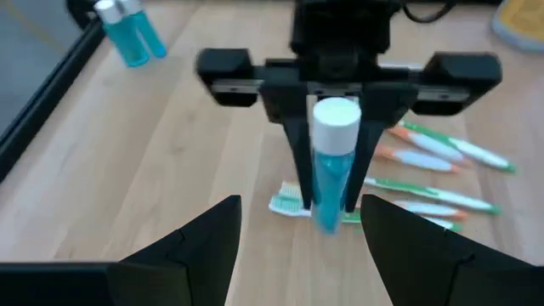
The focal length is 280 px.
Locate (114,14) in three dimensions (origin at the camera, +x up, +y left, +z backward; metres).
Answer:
(0.178, 0.202, -0.343)

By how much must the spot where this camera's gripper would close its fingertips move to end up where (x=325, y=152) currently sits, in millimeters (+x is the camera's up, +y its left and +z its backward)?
(21, -15, -24)

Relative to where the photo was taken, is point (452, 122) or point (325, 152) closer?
point (325, 152)

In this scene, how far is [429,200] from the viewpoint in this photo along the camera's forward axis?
0.273m

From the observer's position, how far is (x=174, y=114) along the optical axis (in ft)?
1.171

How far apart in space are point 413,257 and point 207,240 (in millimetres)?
54

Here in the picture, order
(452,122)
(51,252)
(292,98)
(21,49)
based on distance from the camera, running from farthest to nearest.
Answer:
(21,49), (452,122), (51,252), (292,98)

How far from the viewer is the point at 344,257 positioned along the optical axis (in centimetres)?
25.5

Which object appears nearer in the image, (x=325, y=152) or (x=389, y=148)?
(x=325, y=152)

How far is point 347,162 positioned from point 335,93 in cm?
6.3

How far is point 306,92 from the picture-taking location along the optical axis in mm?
160

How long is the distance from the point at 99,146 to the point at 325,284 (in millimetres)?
306

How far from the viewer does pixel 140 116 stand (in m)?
0.359

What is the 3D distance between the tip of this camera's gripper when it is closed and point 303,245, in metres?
0.168

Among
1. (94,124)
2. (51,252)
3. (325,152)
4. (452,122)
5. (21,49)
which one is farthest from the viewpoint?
(21,49)

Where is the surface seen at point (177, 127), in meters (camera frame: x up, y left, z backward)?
(0.035, 0.122, -0.345)

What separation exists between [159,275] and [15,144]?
16.39 inches

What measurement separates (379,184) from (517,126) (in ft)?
0.610

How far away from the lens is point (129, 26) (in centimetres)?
36.6

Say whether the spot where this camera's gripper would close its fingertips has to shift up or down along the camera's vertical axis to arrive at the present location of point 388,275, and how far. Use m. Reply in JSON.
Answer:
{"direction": "down", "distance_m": 0.019}

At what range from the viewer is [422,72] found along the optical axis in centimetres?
17.3

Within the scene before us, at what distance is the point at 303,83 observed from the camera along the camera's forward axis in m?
0.159

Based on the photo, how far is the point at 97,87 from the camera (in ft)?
1.285

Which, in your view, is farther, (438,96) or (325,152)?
(438,96)

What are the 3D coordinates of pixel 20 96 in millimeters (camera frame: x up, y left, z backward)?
(364, 1554, -1671)

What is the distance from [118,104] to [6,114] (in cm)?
177.4

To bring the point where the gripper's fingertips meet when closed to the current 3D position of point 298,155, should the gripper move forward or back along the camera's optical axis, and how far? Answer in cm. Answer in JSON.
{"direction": "forward", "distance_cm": 5.5}
